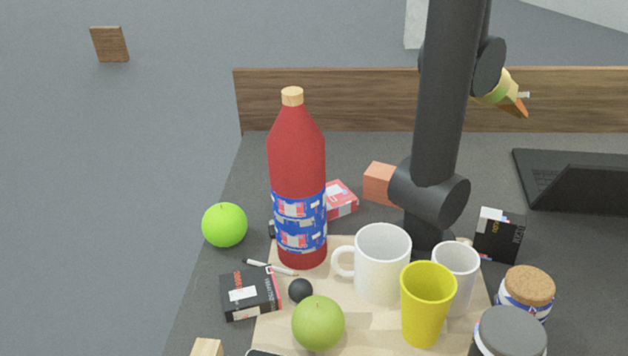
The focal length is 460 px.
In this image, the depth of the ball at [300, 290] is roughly 28 inches.
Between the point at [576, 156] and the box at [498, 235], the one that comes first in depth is the box at [498, 235].
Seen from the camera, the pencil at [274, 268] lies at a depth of 31 inches.
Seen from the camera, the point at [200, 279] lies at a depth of 31 inches.
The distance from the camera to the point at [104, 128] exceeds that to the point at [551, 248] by 70 inches.
